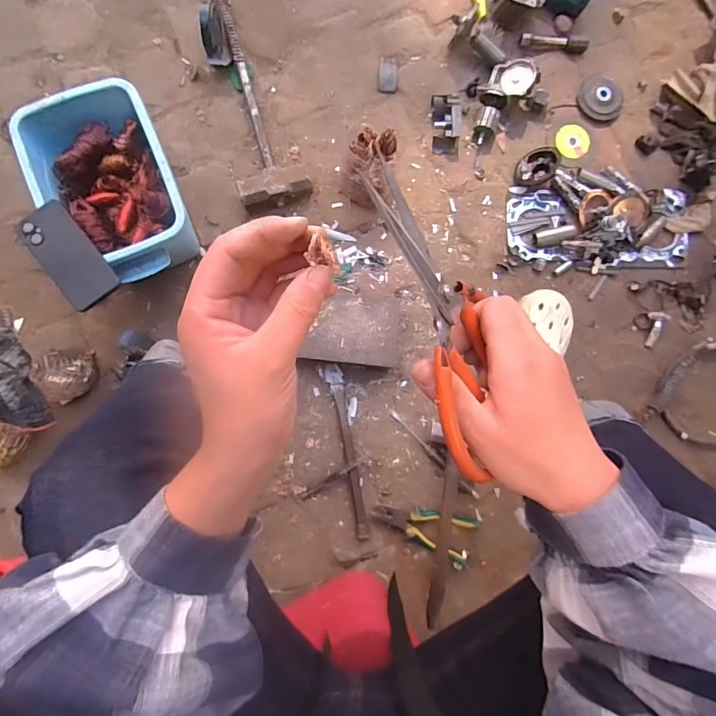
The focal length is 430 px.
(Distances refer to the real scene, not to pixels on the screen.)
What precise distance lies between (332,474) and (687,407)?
0.639m

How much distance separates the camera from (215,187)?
79.8 cm

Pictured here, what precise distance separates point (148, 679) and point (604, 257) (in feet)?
2.746

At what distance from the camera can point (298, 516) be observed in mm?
757

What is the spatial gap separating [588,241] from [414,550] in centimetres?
62.1

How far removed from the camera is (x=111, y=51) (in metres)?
0.792

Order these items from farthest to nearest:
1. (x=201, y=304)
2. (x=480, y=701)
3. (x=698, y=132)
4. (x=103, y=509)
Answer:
(x=698, y=132) > (x=480, y=701) > (x=103, y=509) > (x=201, y=304)

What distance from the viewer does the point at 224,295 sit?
22.7 cm

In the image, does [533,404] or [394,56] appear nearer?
[533,404]

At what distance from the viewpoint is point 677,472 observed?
17.88 inches

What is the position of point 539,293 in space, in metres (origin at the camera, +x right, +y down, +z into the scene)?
(0.316, -0.112, 0.746)

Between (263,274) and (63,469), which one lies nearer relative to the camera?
(263,274)

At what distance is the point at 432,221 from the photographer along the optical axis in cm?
79.1

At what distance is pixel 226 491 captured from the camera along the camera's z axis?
9.60 inches

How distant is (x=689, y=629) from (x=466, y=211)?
0.698 meters

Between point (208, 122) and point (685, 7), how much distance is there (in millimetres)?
917

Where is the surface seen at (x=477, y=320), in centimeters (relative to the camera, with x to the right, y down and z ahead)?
(7.6, -2.4, 27.2)

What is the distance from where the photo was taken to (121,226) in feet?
2.229

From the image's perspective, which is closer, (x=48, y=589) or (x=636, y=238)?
(x=48, y=589)

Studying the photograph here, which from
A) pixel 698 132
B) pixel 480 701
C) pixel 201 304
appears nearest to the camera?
pixel 201 304

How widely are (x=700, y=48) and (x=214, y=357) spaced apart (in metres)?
1.047

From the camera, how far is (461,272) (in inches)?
31.20

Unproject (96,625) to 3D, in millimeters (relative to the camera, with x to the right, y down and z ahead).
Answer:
(-144, 147, 236)
